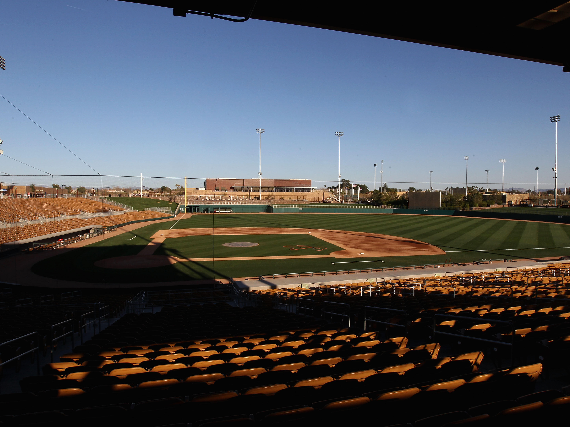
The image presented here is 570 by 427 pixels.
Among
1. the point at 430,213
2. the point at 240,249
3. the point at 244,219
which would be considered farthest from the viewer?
the point at 430,213

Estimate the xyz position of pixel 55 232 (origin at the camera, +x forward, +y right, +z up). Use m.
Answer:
(29.85, -19.70, -1.65)

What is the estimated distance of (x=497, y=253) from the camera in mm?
30259

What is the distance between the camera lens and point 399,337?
6.13 meters

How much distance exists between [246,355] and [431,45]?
590 cm

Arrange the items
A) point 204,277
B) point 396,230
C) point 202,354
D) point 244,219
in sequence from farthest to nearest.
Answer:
point 244,219
point 396,230
point 204,277
point 202,354

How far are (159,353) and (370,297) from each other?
371 inches

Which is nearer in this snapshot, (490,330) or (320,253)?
(490,330)

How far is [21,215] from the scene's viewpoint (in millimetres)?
26482

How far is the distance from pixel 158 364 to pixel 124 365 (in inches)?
17.8

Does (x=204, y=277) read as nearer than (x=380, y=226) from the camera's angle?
Yes

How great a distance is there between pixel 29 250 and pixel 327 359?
29.6 meters

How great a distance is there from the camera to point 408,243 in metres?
35.8

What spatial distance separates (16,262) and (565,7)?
27.7m

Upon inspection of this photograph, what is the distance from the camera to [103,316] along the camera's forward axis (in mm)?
13193

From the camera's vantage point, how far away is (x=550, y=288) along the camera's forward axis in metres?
12.2

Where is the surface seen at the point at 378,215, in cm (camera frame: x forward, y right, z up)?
(7044, 1946, -40)

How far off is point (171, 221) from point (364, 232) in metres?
29.3

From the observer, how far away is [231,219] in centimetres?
6252

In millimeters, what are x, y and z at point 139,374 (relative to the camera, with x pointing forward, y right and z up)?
(4432, -1864, -2071)

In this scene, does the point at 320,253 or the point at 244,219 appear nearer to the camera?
the point at 320,253

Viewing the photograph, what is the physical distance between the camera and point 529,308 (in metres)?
8.24

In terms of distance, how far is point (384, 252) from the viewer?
31.5 metres
